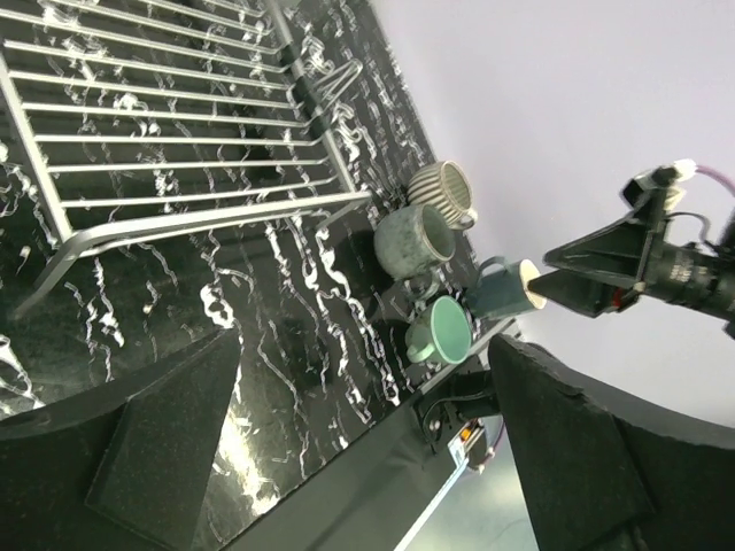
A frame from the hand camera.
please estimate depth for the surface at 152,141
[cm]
40.8 centimeters.
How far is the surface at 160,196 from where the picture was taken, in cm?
39.9 centimeters.
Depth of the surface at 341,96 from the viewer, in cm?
67.9 centimeters.
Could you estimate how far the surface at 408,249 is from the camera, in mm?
561 millimeters.
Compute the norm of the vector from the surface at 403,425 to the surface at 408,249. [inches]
8.5 inches.
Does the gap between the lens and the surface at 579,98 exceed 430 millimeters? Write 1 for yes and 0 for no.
1
